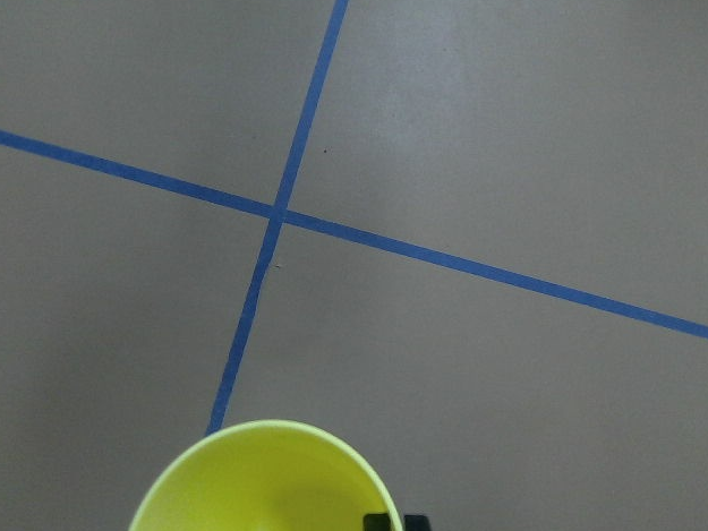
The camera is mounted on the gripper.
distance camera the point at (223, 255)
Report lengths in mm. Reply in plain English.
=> Looking through the camera, the point at (223, 255) is about 384 millimetres away.
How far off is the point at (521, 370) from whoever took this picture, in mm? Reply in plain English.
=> The point at (521, 370) sits 405 millimetres from the camera.
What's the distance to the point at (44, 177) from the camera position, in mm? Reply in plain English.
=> The range from the camera to the point at (44, 177) is 372 millimetres.
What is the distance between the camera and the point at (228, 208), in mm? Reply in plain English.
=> In camera coordinates, the point at (228, 208) has a depth of 387 millimetres.
